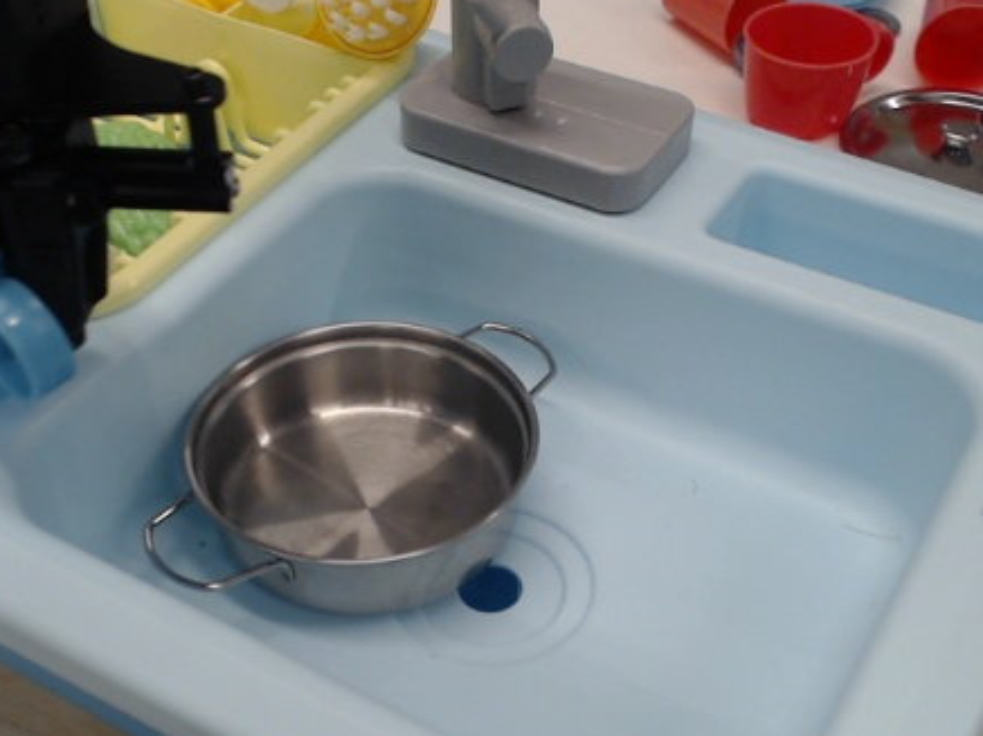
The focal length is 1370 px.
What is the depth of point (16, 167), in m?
0.297
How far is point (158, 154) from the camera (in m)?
0.300
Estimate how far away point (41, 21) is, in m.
0.283
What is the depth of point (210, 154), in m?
0.295
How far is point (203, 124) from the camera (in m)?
0.289
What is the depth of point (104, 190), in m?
0.299
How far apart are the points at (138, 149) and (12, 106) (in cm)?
3.0
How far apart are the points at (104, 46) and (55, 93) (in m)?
0.022
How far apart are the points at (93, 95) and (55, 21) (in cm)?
2.2
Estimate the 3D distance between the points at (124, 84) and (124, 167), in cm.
1.8
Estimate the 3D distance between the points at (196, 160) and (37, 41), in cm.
3.9
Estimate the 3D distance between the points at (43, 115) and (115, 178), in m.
0.021
